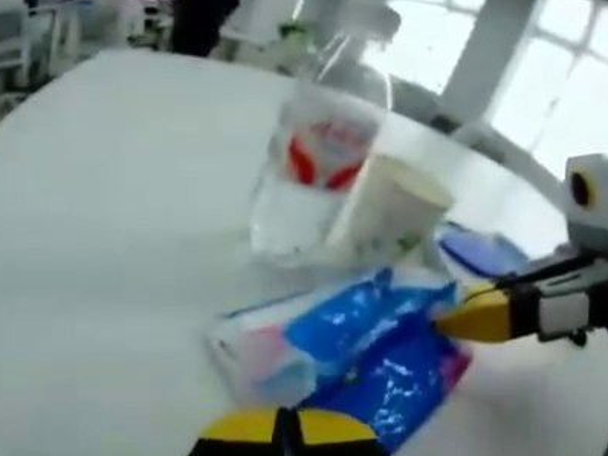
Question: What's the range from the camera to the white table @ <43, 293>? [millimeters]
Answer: 130 millimeters.

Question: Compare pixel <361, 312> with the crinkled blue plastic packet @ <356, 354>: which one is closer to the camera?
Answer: The crinkled blue plastic packet @ <356, 354>.

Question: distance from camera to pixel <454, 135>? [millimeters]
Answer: 1434 millimeters.

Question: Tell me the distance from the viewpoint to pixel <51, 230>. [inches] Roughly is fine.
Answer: 6 inches.

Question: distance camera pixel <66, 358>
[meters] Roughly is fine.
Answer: 0.11 meters.

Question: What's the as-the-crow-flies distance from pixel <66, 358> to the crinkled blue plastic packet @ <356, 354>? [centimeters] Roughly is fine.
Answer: 14 centimeters.

